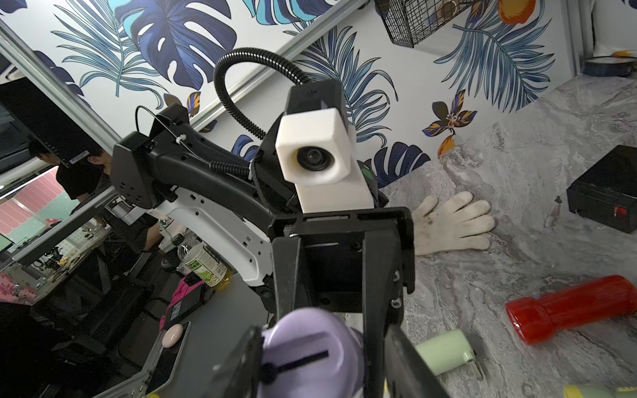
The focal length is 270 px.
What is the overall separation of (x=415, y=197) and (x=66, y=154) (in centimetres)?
87.4

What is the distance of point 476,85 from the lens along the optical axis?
0.647 m

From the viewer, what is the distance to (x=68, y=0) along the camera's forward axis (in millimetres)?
527

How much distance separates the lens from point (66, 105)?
1.965 feet

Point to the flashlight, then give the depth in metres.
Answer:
[306, 365], 0.097 metres

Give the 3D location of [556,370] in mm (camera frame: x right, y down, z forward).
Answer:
(264, 177, 294)

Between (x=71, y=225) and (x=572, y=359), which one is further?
(x=71, y=225)

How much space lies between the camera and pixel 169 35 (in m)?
0.565

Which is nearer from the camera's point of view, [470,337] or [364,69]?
[470,337]

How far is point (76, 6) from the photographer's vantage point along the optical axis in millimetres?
534

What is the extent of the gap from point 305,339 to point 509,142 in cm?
64.6

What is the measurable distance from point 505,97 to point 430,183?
0.303 meters

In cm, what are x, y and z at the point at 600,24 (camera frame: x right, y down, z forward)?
(61.6, -35.4, 55.4)

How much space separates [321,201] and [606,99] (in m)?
0.657

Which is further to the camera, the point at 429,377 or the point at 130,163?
the point at 130,163

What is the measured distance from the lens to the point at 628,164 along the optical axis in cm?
34.5

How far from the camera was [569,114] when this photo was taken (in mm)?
520

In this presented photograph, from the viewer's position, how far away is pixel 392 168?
0.761 meters
